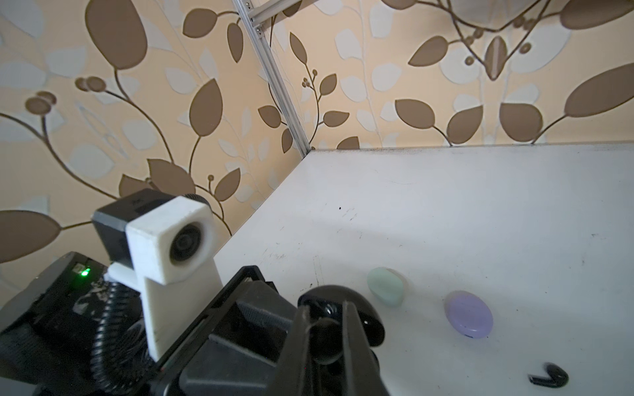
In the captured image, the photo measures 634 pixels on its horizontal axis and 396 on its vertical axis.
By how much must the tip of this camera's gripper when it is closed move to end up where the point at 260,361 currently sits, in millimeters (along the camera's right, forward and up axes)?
(-32, 19, -31)

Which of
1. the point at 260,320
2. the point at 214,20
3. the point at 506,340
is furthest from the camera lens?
the point at 214,20

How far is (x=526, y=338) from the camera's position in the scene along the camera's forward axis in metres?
0.258

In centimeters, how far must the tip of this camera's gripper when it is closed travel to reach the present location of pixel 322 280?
33.4

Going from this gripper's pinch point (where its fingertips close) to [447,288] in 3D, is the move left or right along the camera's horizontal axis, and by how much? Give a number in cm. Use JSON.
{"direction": "right", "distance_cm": 18.1}

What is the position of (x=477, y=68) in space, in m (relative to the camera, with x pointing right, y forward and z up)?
(0.323, 0.473, 0.246)

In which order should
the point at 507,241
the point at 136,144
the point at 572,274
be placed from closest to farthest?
1. the point at 572,274
2. the point at 507,241
3. the point at 136,144

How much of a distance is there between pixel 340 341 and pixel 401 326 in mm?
271

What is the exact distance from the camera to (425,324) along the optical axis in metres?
0.304

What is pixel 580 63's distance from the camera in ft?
1.293

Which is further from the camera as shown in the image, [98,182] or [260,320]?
[98,182]

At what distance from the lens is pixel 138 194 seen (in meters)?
0.121

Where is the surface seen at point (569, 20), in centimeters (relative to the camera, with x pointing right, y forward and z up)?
(40.9, 37.2, 26.9)

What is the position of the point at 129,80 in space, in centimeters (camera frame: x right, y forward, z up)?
(-41.7, 47.3, 22.2)

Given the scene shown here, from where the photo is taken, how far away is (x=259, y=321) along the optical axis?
14.3cm

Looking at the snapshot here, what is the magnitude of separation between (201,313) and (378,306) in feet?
0.887

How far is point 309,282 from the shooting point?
41.8 centimetres

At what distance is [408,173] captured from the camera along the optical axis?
55.1cm

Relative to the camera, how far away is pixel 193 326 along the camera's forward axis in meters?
0.140

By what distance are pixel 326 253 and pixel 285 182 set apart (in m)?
0.345

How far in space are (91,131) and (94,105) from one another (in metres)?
0.047

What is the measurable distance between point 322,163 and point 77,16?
600 millimetres

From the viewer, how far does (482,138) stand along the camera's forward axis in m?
0.549

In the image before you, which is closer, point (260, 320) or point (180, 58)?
point (260, 320)

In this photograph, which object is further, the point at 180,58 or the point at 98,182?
the point at 180,58

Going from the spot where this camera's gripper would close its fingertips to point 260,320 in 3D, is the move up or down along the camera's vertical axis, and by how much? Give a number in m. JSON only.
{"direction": "down", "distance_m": 0.027}

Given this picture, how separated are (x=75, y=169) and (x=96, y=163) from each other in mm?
31
